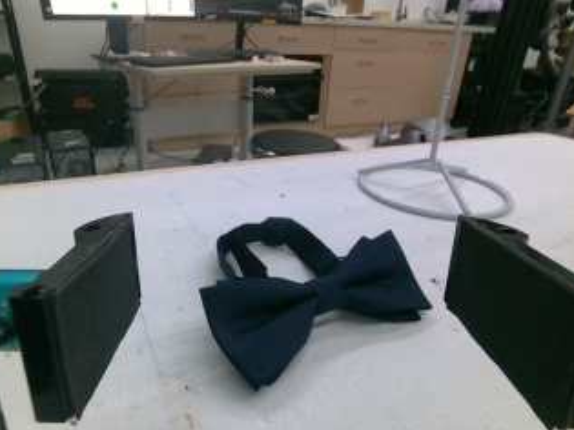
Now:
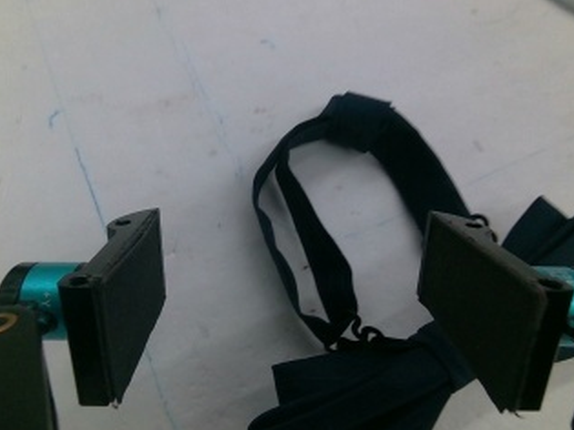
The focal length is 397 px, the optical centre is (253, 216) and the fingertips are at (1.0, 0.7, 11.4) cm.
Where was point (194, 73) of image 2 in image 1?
[192, 221]
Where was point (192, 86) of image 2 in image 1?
[190, 225]
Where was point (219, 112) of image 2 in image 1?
[204, 233]
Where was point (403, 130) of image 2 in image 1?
[300, 228]
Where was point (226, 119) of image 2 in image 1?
[207, 235]
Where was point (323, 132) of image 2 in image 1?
[258, 231]
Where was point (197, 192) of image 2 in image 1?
[186, 259]
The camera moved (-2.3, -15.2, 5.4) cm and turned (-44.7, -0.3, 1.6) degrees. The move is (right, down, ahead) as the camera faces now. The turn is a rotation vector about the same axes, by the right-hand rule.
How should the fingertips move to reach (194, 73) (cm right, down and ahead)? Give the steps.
In image 1: (192, 221)
Lens distortion: small
Without the rotation = (192, 221) rotated by (44.7, 0.3, -1.6) degrees = (166, -164)
Disparity in y = -164 − 73 = -237 px
Pixels from centre = -164 − 216 = -380 px
Depth = (focal length × move down − pixels from centre × move ahead) / disparity = (397 × (-15.2) − (-380) × 5.4) / (-237) = (-6034.4 − (-2052)) / (-237) = -3982.4 / (-237) = 16.8 cm
Right of the camera = (x − centre x) × depth / focal length = (194 − 253) × 16.8 / 397 = -2.5 cm
Down from the camera = (y − centre y) × depth / focal length = (73 − 216) × 16.8 / 397 = -6.1 cm
Offset = (right, down, depth) − fingertips = (-2.5, -6.1, 16.8) − (1.0, 0.7, 11.4) = (-3.5, -6.8, 5.4) cm
Would closing now pinch that exact spot? no
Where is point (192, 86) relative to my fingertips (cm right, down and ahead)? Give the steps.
In image 1: (190, 225)
Lens distortion: small
Without the rotation = (190, 225) rotated by (44.7, 0.3, -1.6) degrees = (164, -156)
Disparity in y = -156 − 86 = -242 px
Pixels from centre = -156 − 216 = -372 px
Depth = (focal length × move down − pixels from centre × move ahead) / disparity = (397 × (-15.2) − (-372) × 5.4) / (-242) = (-6034.4 − (-2008.8)) / (-242) = -4025.6 / (-242) = 16.6 cm
Right of the camera = (x − centre x) × depth / focal length = (192 − 253) × 16.6 / 397 = -2.6 cm
Down from the camera = (y − centre y) × depth / focal length = (86 − 216) × 16.6 / 397 = -5.4 cm
Offset = (right, down, depth) − fingertips = (-2.6, -5.4, 16.6) − (1.0, 0.7, 11.4) = (-3.6, -6.1, 5.2) cm
Would closing now pinch that exact spot? no
